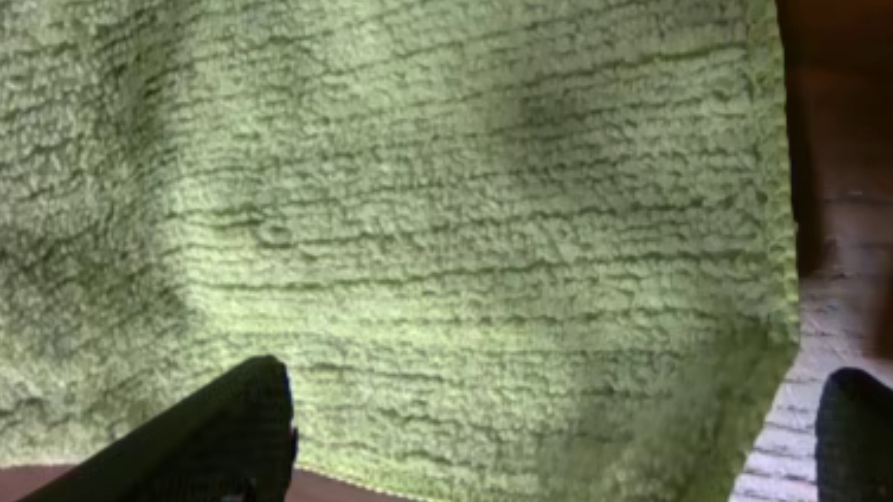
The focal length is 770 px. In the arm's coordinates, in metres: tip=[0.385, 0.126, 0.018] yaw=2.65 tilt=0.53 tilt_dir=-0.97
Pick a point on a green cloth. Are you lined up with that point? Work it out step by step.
Green cloth: pixel (292, 41)
Where the gripper would land: (617, 355)
Error right in the image ≈ -0.060 m
Error up in the image ≈ 0.044 m
Image right, in the arm's axes = (cos(yaw), sin(yaw)) = (cos(2.65), sin(2.65)) = (-0.882, 0.472)
Image up, in the arm's axes = (-sin(yaw), cos(yaw)) = (-0.472, -0.882)
Move = error right × image right + error up × image up = -0.060 × (-0.882, 0.472) + 0.044 × (-0.472, -0.882) = (0.032, -0.067) m
Goal = tip + move = (0.385, 0.126) + (0.032, -0.067) = (0.417, 0.059) m
Distance to move = √(0.032² + (-0.067)²) = 0.074 m
Lined up (within 0.02 m)? 0.074 ≥ 0.02, so no
